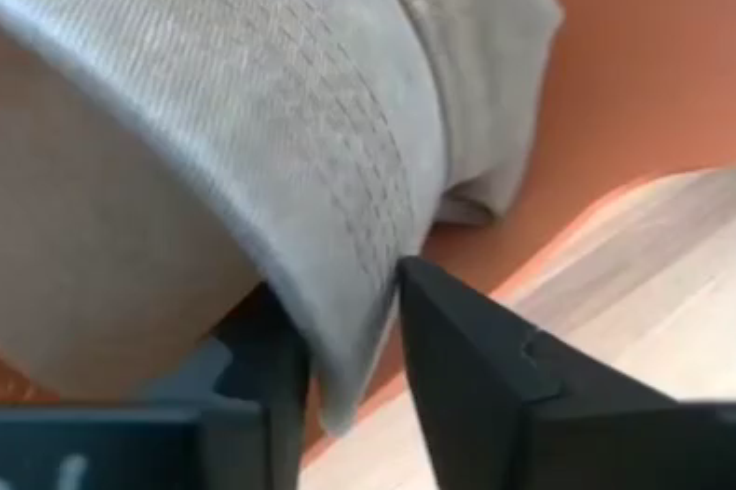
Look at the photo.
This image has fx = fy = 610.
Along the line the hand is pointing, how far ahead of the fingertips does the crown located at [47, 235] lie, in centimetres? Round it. ~2 cm
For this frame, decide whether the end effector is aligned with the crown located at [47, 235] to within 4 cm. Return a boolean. False
